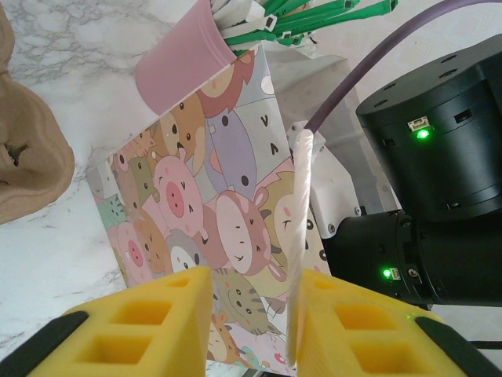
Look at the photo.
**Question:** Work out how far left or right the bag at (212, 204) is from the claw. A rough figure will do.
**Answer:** The lateral shift required before the jaws line up with the bag at (212, 204) is 27 millimetres left.

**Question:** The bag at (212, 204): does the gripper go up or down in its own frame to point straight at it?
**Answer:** In gripper coordinates, pointing straight at the bag at (212, 204) requires the gripper to move down.

